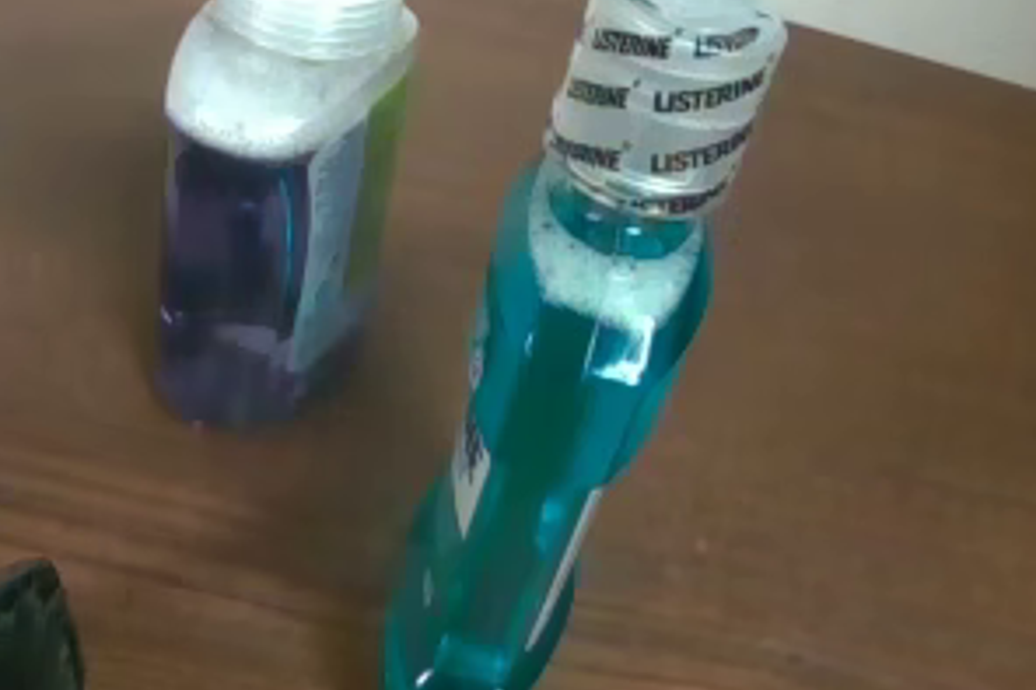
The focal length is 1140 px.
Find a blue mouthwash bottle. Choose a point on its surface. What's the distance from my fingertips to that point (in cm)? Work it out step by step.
Where the fingertips would meet: pixel (617, 623), depth: about 9.5 cm
Blue mouthwash bottle: pixel (579, 404), depth: about 18.8 cm
Ahead = object depth - fingertip depth = 18.8 - 9.5 = 9.3 cm
Right of the fingertips: about -0.7 cm
Down from the fingertips: about -0.2 cm
Total distance = sqrt(ahead^2 + right^2 + down^2) = sqrt(9.3^2 + (-0.7)^2 + (-0.2)^2) = 9.3 cm
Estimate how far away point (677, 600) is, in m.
0.30
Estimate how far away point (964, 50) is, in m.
0.64
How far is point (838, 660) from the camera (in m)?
0.30
